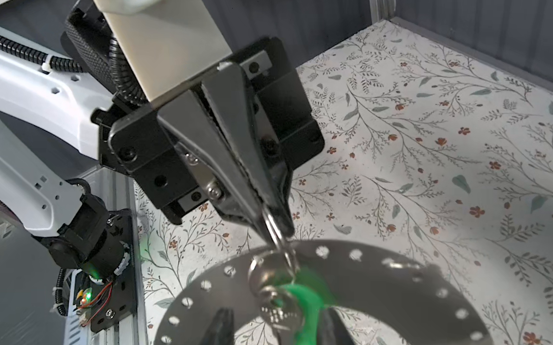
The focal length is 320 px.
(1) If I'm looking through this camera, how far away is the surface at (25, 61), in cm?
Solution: That's 26.3 cm.
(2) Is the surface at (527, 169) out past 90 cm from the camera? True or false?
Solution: false
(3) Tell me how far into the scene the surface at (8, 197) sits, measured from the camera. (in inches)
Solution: It's about 15.8 in away.
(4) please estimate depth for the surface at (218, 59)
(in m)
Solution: It's about 0.173 m away.
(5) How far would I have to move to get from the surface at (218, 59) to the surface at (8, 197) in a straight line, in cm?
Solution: Looks like 38.5 cm.
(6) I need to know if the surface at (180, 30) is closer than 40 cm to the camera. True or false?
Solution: true
